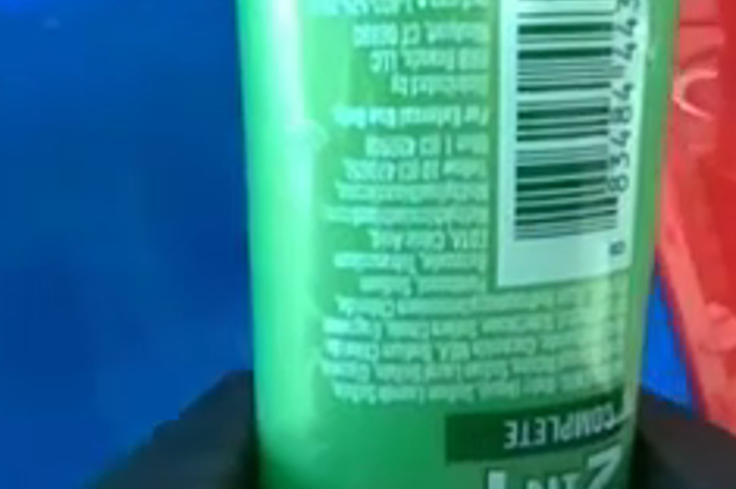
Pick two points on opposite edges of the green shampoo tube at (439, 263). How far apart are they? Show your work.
True size ≈ 3.2 cm
Opposite edges: (252, 263), (649, 263)
Size in pixels = 649 − 252 = 397 px
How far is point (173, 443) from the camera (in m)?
0.087
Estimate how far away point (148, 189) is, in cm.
19.8
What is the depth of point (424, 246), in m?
0.075
